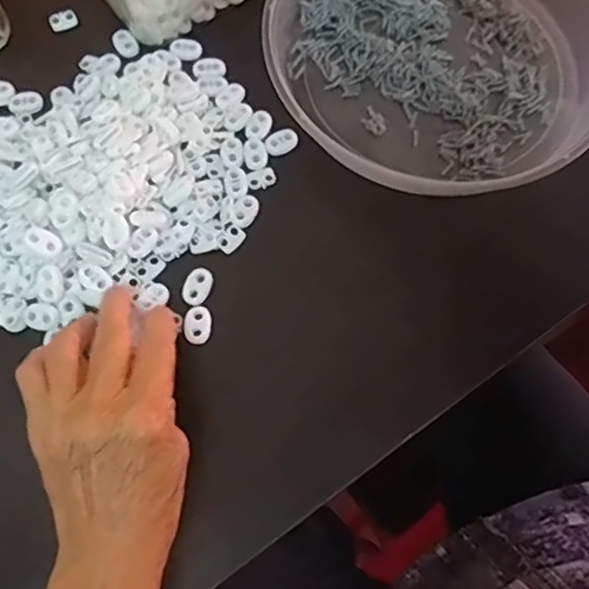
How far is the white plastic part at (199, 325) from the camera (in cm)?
37.1
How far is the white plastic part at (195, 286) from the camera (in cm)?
37.8
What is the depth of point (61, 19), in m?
0.447
